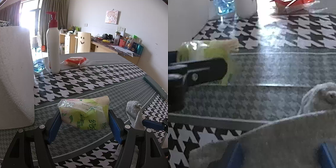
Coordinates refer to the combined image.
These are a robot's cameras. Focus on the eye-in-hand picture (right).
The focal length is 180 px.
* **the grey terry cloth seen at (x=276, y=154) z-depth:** 111 millimetres
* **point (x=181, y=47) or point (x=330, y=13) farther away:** Point (x=330, y=13)
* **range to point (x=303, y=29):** 252 millimetres
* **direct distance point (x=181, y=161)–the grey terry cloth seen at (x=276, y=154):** 80 millimetres
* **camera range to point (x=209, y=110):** 168 millimetres
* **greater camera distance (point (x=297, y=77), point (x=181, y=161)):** Point (x=297, y=77)
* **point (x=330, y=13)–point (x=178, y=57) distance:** 255 millimetres
